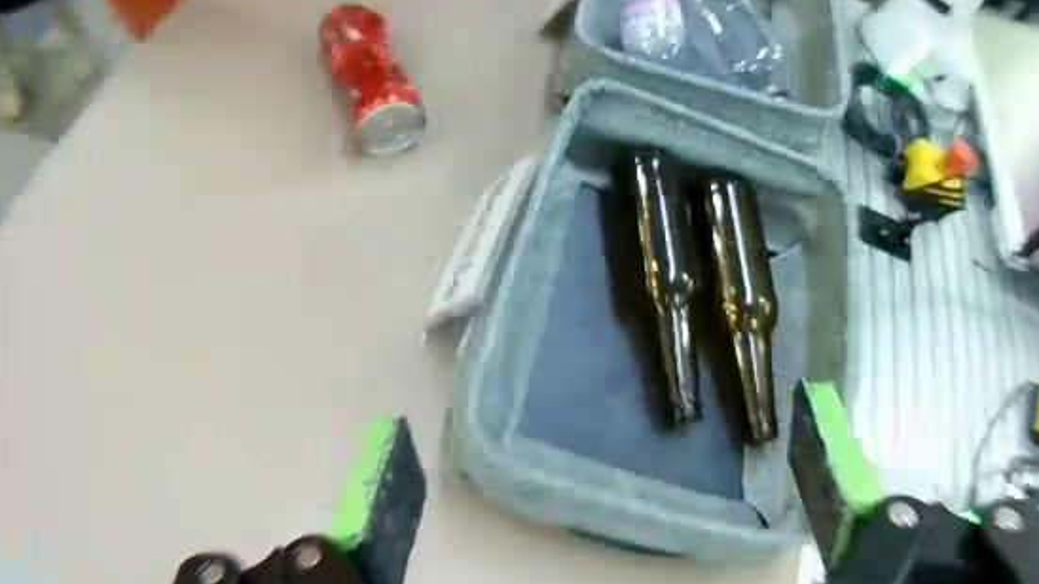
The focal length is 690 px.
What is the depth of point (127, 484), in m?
0.316
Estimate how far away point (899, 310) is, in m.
0.731
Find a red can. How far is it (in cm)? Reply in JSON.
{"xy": [382, 103], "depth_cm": 44.9}
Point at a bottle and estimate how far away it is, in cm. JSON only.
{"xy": [746, 291], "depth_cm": 45.1}
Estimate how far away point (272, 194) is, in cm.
44.2
